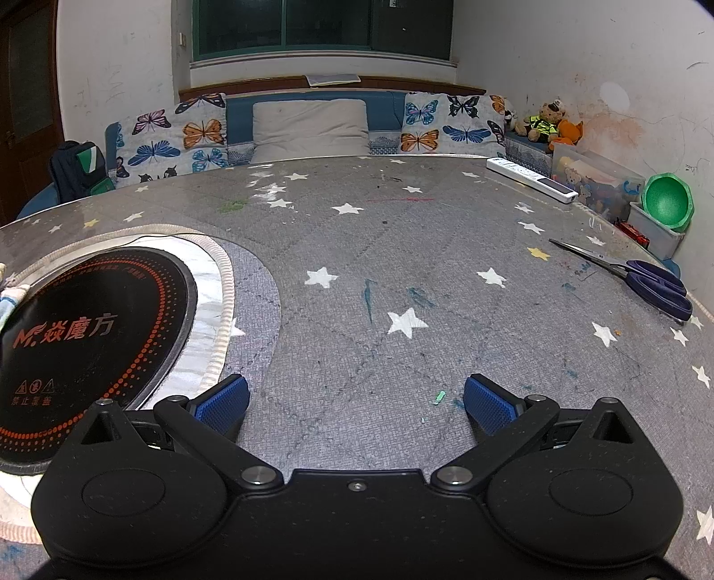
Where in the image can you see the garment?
[9, 298]

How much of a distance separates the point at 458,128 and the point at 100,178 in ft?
5.949

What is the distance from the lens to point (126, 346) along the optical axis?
6.81 inches

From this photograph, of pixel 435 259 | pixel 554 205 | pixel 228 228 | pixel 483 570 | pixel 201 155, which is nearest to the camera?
pixel 483 570

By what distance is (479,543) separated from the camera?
0.127 ft

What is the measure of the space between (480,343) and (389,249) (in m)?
0.112

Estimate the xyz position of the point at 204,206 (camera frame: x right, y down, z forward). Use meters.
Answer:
(-0.169, -0.100, 0.328)

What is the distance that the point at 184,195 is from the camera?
1.172ft

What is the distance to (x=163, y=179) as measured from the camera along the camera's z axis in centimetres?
41.4

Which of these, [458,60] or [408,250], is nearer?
[408,250]

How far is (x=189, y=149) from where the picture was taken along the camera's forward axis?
1.347 metres

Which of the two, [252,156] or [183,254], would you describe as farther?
[252,156]

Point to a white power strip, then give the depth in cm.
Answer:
(531,178), 43.2 cm

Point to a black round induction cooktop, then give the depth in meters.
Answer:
(85, 330), 0.179 meters

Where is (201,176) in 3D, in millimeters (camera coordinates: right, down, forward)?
(-224, -173, 415)

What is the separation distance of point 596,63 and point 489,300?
183.1 cm

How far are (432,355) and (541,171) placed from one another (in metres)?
1.705

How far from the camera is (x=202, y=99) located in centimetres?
129.7

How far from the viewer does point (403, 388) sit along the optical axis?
15.8cm

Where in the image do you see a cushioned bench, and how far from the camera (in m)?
(308, 124), 1.497 m

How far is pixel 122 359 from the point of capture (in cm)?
16.4
